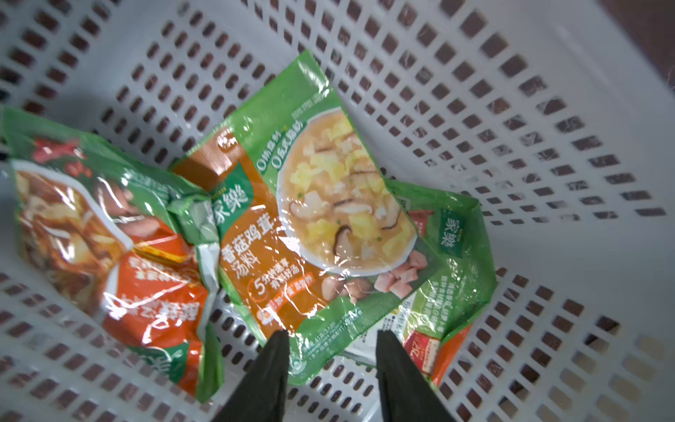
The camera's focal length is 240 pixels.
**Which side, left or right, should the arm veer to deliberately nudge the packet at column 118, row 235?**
left

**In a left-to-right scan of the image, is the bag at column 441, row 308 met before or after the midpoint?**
after

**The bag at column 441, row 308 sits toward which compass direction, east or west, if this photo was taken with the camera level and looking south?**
west

